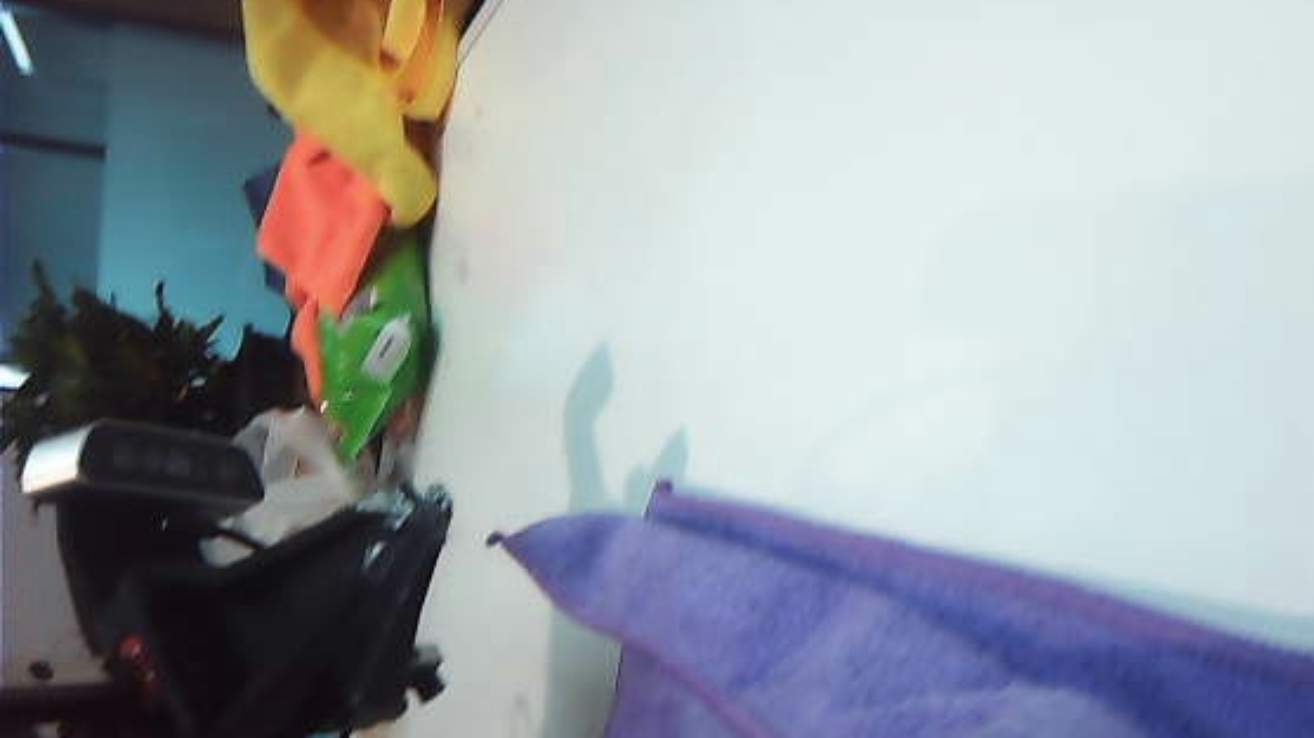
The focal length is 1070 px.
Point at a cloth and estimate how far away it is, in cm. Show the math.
Location: (355, 5)
Opposite edges: (243, 27), (455, 62)
Apparent span = sqrt((455 - 243)^2 + (62 - 27)^2) = 215 px
Physical span: about 14.2 cm
Depth = focal length * physical span / apparent span = 1070 * 14.2 / 215 = 70.7 cm
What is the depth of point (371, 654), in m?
0.33
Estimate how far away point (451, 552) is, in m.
0.68
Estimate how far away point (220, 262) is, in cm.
337.2
